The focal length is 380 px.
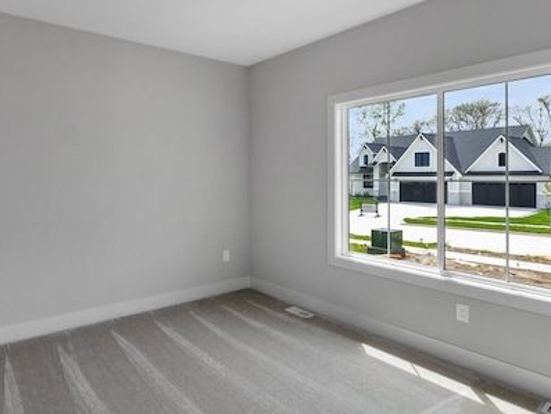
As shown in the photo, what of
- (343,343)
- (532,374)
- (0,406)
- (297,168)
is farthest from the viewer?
(297,168)

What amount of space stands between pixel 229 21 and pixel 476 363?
3.12 meters

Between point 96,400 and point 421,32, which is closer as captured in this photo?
point 96,400

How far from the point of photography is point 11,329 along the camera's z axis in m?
2.78

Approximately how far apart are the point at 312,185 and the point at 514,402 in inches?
83.6

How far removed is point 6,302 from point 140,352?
45.8 inches

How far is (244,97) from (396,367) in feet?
10.1

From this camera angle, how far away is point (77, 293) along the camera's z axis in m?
3.15

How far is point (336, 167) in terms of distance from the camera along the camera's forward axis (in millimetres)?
3673

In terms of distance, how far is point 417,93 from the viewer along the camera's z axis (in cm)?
317

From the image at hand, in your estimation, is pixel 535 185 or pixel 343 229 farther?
pixel 343 229

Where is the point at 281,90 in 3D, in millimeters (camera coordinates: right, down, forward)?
(32, -1251, 4068)

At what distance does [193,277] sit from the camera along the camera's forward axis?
4030mm

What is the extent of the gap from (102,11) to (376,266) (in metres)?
3.04

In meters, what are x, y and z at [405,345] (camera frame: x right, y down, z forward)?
(0.98, 1.07, 3.25)

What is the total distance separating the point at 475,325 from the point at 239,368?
164 cm

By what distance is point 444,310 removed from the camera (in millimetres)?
3036

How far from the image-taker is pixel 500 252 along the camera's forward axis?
2.89 meters

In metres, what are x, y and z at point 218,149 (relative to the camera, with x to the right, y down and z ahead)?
(-0.66, -0.66, 4.19)

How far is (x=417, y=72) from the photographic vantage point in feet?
10.1

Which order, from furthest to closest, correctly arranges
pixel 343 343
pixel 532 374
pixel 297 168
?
1. pixel 297 168
2. pixel 343 343
3. pixel 532 374

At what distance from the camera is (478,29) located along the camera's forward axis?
109 inches

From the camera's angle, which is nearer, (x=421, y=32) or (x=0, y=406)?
(x=0, y=406)
